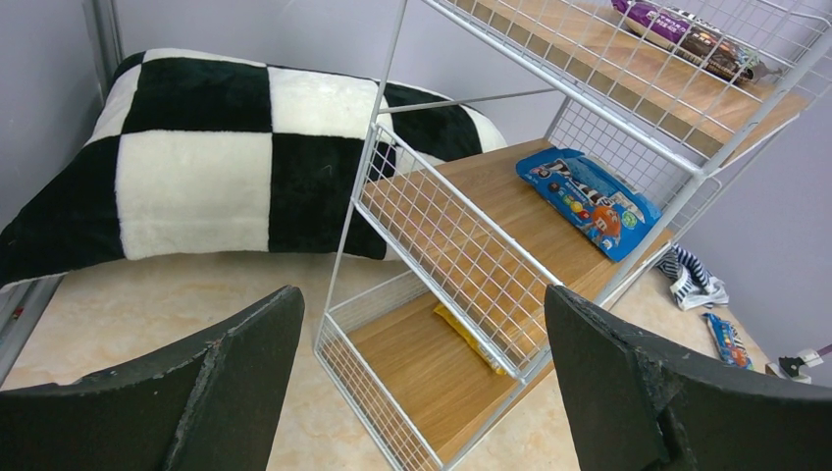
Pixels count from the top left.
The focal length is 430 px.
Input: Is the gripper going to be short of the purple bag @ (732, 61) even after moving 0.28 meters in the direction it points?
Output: No
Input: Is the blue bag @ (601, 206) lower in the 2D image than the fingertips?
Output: No.
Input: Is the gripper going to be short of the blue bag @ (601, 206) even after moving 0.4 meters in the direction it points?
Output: No
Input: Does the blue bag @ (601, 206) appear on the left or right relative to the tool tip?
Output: The blue bag @ (601, 206)? right.
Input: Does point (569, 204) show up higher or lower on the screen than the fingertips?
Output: In the shot, point (569, 204) appears higher than the fingertips.
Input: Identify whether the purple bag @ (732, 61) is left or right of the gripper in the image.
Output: The purple bag @ (732, 61)? right.
